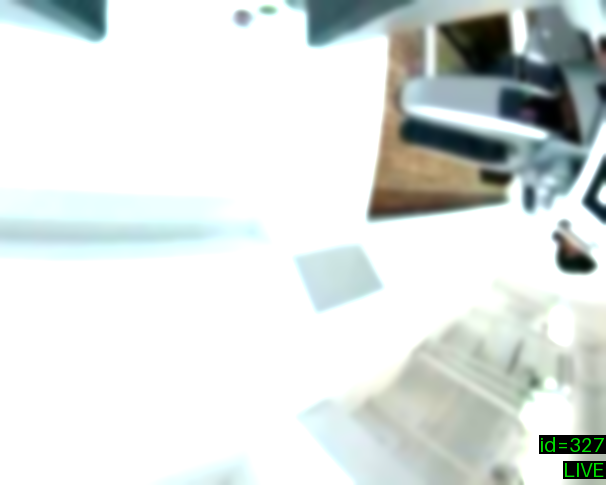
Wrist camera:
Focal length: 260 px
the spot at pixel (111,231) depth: 617 mm
